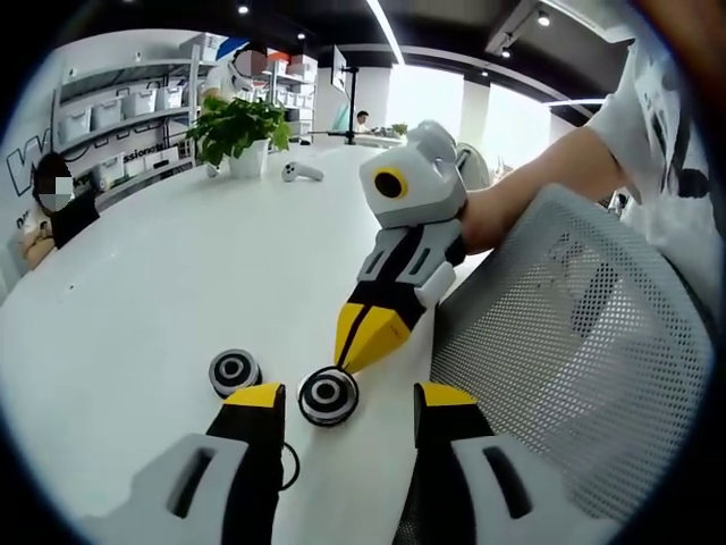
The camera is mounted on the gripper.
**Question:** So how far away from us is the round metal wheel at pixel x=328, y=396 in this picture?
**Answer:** Roughly 15.3 centimeters.

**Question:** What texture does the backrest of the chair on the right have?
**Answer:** A perforated mesh

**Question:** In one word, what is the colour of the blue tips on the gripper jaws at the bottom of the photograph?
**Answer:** Yellow

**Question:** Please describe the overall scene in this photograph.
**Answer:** A gripper with yellow-tipped jaws is positioned over a white table, while a second, similar gripper on a person's arm reaches towards one of two round metallic objects and a thin black ring. A potted plant and a white handheld device are farther along the table, and a mesh chair is to the right. In the background, there are shelves of storage containers, several people and bright windows.

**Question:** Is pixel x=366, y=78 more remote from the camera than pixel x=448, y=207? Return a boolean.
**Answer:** True

